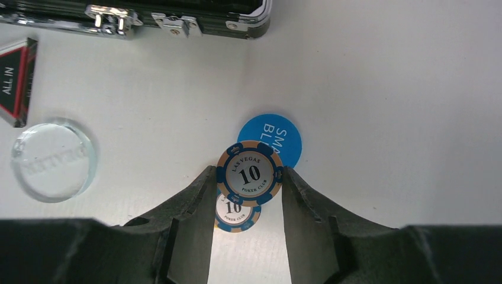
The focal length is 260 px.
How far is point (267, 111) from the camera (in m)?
0.200
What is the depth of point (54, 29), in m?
0.199
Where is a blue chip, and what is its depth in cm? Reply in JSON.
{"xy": [269, 128], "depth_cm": 19.5}
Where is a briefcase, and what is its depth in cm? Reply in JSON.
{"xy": [103, 18], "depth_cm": 16.5}
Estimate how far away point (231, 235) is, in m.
0.205
